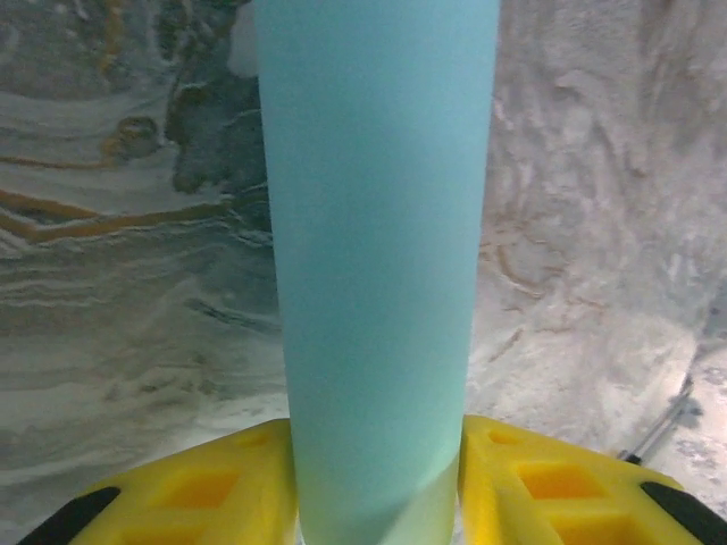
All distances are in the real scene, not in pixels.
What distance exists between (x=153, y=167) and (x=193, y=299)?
0.03 m

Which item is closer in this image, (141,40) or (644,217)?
(141,40)

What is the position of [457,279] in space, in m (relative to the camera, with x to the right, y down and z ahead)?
(0.013, 0.001, 0.064)

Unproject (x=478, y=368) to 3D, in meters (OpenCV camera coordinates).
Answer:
(0.044, 0.038, 0.178)

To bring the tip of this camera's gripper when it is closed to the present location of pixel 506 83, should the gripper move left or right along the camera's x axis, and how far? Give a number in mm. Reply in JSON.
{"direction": "right", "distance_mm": 41}

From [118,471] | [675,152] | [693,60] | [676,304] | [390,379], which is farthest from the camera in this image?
[676,304]

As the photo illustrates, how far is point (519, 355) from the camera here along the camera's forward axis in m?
0.20

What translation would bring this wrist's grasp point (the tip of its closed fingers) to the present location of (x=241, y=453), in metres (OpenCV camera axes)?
(-0.023, -0.005, -0.019)

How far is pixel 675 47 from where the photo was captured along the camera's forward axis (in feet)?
0.70

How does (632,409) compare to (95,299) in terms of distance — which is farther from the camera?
(632,409)

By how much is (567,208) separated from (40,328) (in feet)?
0.60

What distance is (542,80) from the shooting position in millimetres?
148

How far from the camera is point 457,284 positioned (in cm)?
6.4

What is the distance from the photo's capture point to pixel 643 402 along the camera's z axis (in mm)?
422

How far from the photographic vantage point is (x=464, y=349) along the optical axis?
0.231ft

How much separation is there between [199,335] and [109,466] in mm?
31

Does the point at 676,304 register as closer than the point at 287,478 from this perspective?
No

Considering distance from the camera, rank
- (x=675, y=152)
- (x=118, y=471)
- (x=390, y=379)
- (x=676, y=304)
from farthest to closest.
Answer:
(x=676, y=304) → (x=675, y=152) → (x=118, y=471) → (x=390, y=379)

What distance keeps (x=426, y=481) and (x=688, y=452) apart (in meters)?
0.73

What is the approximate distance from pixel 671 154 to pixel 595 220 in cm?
9.4

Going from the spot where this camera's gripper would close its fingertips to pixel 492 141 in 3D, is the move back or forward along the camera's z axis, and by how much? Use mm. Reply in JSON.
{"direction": "forward", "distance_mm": 46}

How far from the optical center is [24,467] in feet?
0.25

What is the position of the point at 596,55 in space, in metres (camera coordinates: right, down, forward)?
(0.086, -0.083, 0.167)

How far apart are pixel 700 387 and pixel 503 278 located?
1.986 feet

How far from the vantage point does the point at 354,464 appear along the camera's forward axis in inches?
2.72

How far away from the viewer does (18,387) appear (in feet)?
0.24

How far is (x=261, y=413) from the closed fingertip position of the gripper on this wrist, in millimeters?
33
